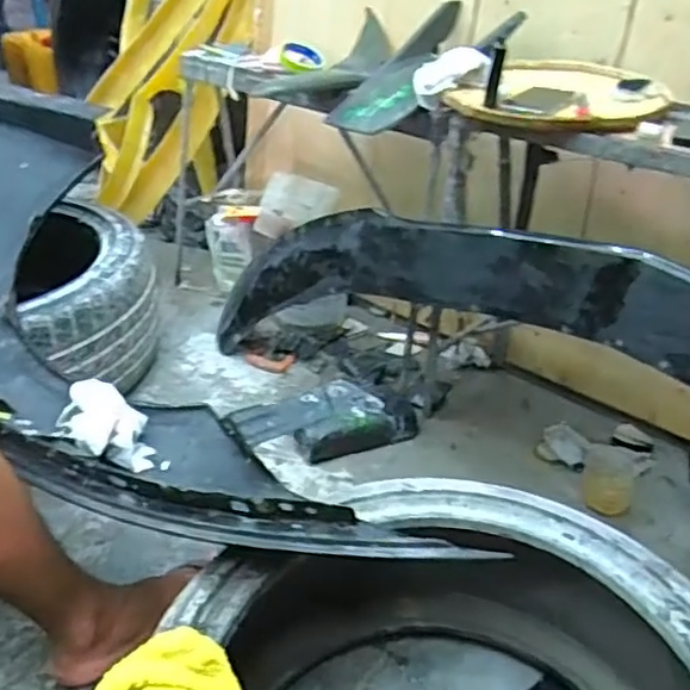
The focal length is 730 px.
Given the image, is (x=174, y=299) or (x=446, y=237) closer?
(x=446, y=237)

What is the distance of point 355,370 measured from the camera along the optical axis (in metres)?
1.446

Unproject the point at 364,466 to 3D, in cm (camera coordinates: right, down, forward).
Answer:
(3.2, 20.5, 123.4)

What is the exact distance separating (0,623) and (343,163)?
109.5cm

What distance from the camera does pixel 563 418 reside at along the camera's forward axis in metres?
1.361

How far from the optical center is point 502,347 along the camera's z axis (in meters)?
1.488

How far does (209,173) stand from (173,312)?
45.4 cm

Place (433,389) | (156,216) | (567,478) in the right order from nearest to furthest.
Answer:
(567,478), (433,389), (156,216)

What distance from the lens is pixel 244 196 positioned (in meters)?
1.630

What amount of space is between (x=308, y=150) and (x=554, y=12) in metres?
0.627

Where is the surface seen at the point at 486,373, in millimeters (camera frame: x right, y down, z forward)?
(289, 58, 1491)

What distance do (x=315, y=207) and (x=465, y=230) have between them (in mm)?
466

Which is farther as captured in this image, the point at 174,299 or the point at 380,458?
the point at 174,299

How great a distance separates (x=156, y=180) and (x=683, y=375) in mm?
1268

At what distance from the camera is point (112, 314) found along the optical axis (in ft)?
4.189

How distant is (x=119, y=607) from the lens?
2.873 feet

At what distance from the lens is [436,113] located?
43.81 inches

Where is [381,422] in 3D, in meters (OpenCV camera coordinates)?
(0.064, 0.135, 1.273)

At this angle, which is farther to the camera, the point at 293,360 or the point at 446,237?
the point at 293,360

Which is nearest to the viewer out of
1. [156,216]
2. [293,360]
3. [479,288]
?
[479,288]

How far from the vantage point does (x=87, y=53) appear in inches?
86.20

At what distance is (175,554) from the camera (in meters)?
1.091

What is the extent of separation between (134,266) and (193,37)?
669 mm
